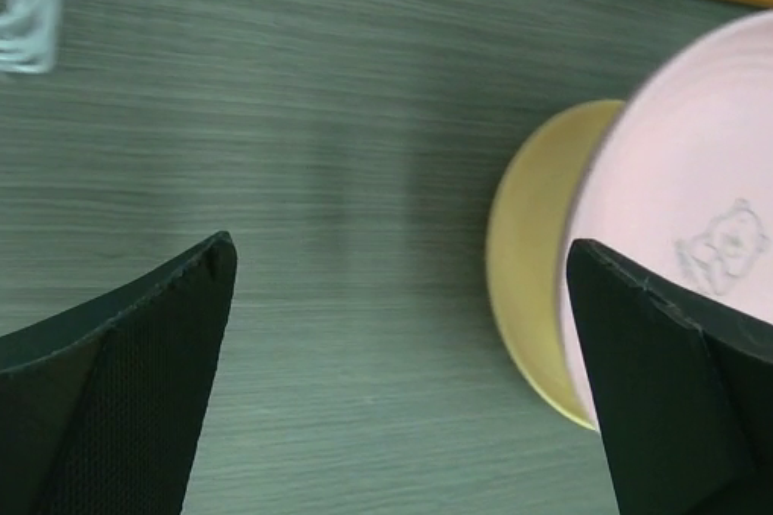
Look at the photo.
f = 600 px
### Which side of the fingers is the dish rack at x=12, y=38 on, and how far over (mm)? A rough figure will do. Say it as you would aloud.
One hundred eighty-five millimetres to the left

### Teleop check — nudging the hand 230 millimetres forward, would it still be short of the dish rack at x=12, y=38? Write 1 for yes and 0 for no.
0

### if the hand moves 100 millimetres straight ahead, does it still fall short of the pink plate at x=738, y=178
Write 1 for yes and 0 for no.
0

